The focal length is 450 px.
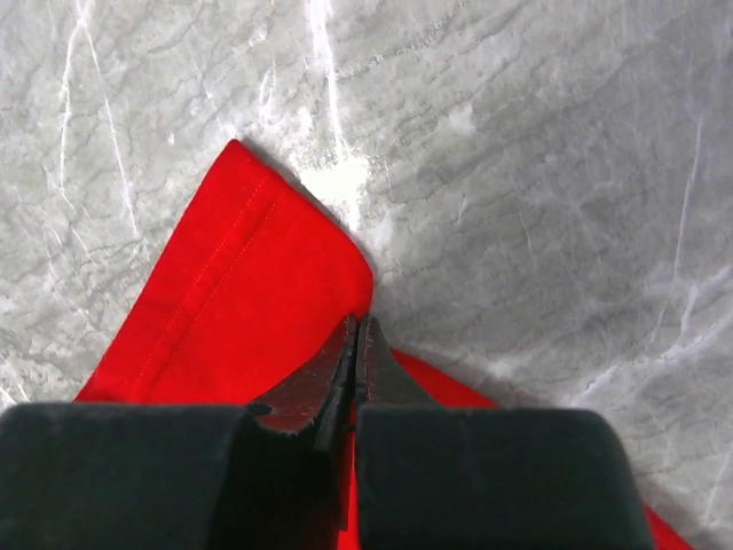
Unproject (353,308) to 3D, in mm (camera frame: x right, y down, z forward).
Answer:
(-7, 12, 147)

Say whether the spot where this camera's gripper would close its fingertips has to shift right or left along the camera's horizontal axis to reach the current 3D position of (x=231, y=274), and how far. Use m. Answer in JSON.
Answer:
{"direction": "left", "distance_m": 0.043}

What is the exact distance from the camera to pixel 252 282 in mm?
151

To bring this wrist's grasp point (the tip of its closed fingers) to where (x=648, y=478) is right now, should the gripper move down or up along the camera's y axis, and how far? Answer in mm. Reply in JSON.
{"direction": "down", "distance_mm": 52}

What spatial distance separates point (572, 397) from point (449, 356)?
1.66 inches

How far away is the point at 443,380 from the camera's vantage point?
15.1cm

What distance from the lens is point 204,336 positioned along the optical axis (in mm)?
162

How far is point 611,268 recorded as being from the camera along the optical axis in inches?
5.18

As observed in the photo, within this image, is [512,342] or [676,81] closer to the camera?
[676,81]

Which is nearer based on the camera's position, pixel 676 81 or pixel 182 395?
pixel 676 81

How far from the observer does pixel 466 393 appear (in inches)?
5.92

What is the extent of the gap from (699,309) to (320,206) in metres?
0.117

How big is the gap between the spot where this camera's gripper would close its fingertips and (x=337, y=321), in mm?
8

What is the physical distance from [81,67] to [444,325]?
140mm

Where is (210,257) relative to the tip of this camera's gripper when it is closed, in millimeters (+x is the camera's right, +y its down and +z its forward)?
(-50, -24, 2)

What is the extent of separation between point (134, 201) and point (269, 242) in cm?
5.0

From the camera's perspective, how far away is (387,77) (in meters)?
0.125

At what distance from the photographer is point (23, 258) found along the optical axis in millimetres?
167

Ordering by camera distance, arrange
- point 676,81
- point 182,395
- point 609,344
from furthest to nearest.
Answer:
1. point 182,395
2. point 609,344
3. point 676,81

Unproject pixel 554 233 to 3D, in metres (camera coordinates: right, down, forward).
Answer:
(0.052, -0.011, 0.131)

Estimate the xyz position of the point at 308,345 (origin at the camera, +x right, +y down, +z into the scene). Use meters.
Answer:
(-0.023, 0.025, 0.155)

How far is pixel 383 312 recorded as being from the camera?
14.9 centimetres

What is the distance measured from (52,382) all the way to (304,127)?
15.4cm

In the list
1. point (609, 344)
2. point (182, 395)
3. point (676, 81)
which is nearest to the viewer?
point (676, 81)

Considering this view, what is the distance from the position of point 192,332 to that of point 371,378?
0.096 m

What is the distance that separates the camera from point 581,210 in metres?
0.127

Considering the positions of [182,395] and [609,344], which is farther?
[182,395]
